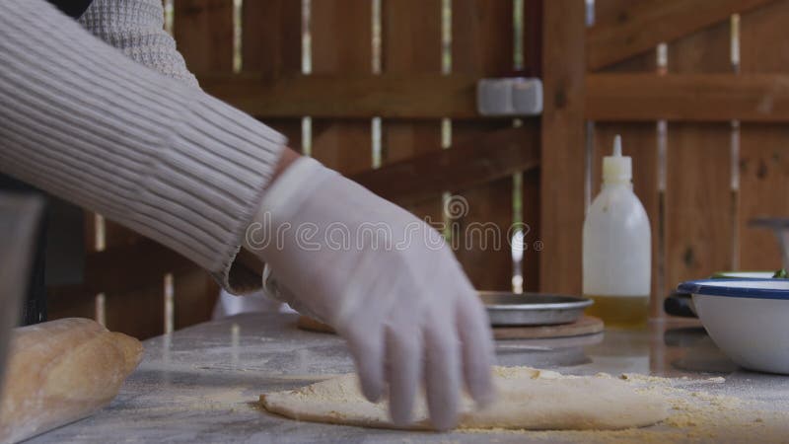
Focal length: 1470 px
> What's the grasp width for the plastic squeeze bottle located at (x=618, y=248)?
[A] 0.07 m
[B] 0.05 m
[A]
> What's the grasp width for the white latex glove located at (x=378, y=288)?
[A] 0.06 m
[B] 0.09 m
[B]
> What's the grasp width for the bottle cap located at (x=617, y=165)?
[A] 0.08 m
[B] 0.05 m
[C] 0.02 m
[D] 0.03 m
[D]
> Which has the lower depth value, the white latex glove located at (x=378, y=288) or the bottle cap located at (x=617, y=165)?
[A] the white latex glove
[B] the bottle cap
[A]
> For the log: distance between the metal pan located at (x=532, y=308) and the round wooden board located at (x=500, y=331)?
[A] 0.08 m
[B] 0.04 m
[B]
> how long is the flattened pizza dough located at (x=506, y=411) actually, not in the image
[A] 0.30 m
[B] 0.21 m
[A]
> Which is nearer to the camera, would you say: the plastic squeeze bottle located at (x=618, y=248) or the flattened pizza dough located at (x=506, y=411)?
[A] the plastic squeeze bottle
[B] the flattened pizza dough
[B]
